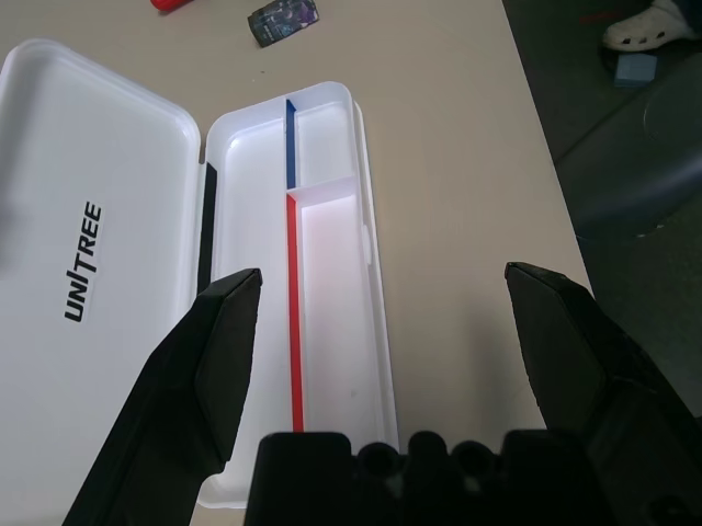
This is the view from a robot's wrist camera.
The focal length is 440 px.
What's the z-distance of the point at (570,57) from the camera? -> about 113.9 cm
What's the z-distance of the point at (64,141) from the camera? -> about 18.9 cm
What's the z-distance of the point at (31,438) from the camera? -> about 15.2 cm
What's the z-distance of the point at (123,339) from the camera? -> about 18.6 cm
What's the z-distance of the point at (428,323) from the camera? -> about 18.3 cm
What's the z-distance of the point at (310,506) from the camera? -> about 5.9 cm
